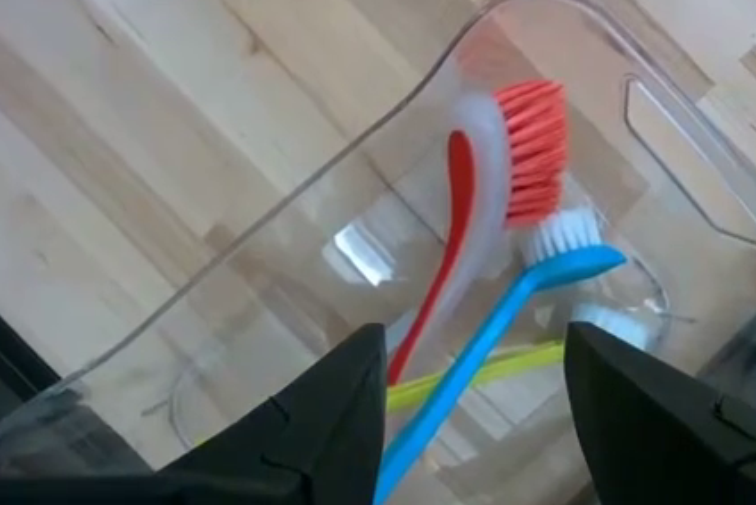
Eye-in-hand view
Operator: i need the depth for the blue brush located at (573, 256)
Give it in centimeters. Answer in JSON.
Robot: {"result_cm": 26.2}
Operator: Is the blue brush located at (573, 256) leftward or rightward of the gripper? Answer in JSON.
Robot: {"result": "right"}
